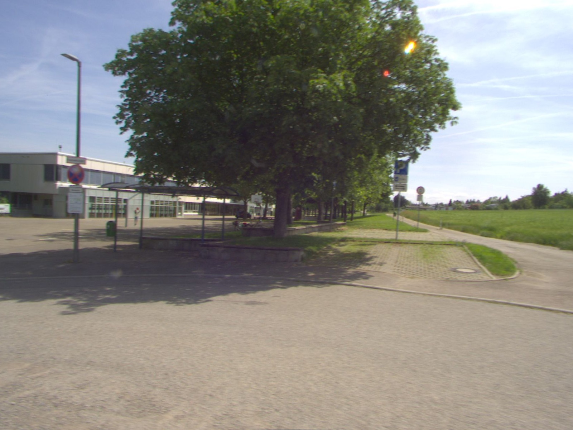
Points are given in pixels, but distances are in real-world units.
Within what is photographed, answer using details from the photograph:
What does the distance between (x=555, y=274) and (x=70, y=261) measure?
14.2 m

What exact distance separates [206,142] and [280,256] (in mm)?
4183

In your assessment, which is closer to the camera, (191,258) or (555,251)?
(191,258)

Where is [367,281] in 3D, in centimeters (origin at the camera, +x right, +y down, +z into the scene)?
(187, 146, 804)

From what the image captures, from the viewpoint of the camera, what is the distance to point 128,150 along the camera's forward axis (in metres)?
12.6

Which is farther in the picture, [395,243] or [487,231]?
[487,231]

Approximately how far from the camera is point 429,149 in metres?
12.4

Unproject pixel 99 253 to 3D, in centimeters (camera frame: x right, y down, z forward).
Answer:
(-704, 139, 1338)

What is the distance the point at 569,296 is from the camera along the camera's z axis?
651 cm

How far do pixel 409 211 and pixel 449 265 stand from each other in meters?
54.2

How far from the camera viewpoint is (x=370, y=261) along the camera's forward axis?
1096 centimetres

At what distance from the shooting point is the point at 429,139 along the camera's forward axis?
39.4 ft

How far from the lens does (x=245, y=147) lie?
10.4m

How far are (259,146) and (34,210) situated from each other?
53886mm

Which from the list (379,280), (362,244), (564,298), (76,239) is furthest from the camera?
(76,239)

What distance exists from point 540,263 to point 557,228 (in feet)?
38.5

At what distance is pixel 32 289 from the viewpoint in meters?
7.62

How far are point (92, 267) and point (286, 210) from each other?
7.00 m

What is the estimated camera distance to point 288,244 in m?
12.4

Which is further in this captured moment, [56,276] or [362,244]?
[362,244]

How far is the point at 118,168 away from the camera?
54367 millimetres

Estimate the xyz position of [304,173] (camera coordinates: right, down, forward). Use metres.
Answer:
(0.57, -1.26, 11.05)

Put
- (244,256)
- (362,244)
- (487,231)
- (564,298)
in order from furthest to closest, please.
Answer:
(487,231), (362,244), (244,256), (564,298)
